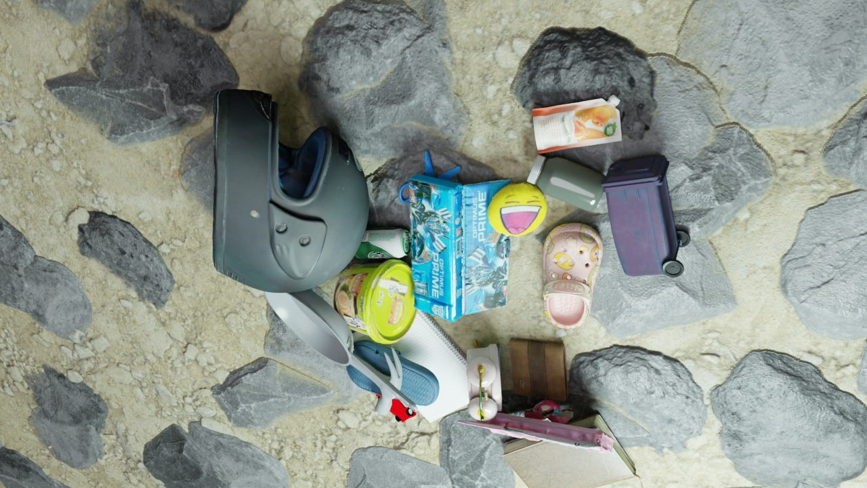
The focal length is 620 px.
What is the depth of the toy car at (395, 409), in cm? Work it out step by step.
Edge pixels: (375, 394), (410, 418)
True size ≈ 8.5 cm
Apparent size = √((410 − 375)² + (418 − 394)²) = 42 px
Depth = focal length × true size / apparent size = 620 × 8.5 / 42 = 125.5 cm
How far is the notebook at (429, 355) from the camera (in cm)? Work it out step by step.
Edge pixels: (417, 311), (455, 411)
True size ≈ 20.8 cm
Apparent size = √((455 − 417)² + (411 − 311)²) = 107 px
Depth = focal length × true size / apparent size = 620 × 20.8 / 107 = 120.5 cm
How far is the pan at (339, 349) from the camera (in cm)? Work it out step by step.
Edge pixels: (293, 292), (415, 413)
True size ≈ 29.3 cm
Apparent size = √((415 − 293)² + (413 − 292)²) = 172 px
Depth = focal length × true size / apparent size = 620 × 29.3 / 172 = 105.6 cm
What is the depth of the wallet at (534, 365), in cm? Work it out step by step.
Edge pixels: (538, 339), (538, 398)
True size ≈ 10.5 cm
Apparent size = 398 − 339 = 59 px
Depth = focal length × true size / apparent size = 620 × 10.5 / 59 = 110.3 cm
